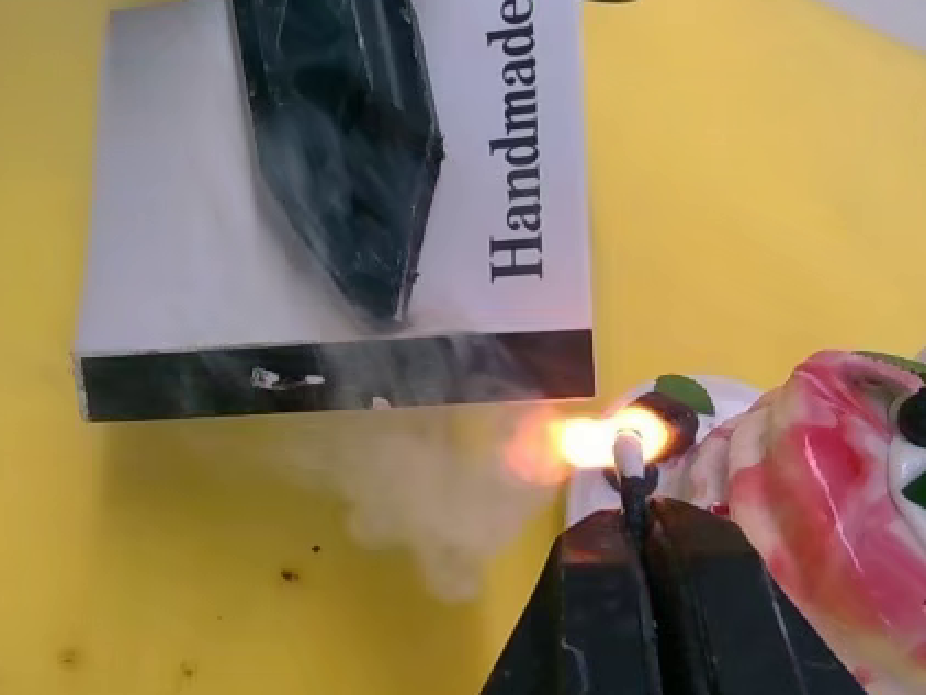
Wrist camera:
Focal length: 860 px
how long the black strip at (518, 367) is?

0.081 m

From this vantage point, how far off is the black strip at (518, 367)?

0.133 m

